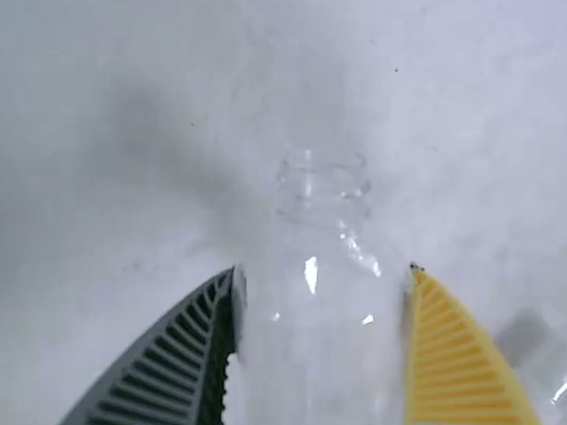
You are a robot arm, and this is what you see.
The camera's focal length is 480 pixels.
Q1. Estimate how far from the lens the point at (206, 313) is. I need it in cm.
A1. 11.0 centimeters

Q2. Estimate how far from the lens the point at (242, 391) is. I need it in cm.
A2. 14.4 centimeters

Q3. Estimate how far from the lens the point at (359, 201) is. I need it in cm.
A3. 15.3 centimeters

